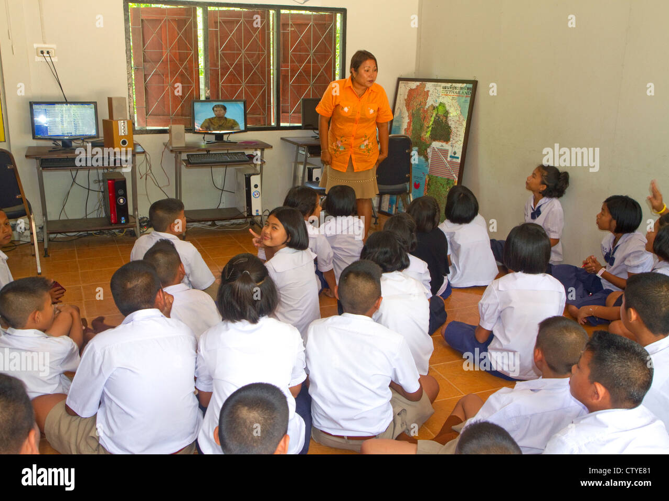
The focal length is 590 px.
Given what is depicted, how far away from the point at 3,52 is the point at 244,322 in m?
4.09

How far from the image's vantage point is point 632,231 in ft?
11.8

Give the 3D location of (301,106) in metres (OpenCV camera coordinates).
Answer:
(-0.32, -1.41, 5.76)

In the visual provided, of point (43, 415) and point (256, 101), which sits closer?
point (43, 415)

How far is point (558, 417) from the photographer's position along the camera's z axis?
5.94 ft

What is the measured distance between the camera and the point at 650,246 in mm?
3165

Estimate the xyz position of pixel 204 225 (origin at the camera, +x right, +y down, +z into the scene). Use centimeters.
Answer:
(-128, -25, 582)

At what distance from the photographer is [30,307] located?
2.19 m

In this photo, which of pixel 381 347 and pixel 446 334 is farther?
pixel 446 334

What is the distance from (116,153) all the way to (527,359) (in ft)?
12.1

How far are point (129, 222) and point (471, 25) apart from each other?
3504 millimetres

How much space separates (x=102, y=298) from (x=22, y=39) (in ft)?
8.04

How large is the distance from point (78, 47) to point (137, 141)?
2.98 feet

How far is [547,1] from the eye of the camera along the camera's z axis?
14.6 feet

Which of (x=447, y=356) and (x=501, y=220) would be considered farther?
(x=501, y=220)

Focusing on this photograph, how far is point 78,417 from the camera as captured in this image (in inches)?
81.7

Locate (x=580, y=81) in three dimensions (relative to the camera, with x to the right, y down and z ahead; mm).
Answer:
(1770, -1217, 4237)

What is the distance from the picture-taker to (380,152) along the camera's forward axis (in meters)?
4.94

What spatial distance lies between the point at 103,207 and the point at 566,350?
4.61m

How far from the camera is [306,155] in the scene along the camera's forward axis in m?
5.59

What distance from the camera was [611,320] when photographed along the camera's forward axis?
3.51 metres
